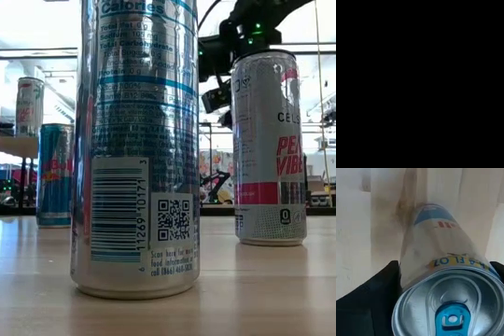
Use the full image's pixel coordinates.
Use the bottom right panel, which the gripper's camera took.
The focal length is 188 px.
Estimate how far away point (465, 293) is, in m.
0.082
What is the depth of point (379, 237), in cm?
20.5
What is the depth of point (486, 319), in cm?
8.9
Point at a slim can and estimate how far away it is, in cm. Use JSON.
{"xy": [448, 293], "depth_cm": 8.1}
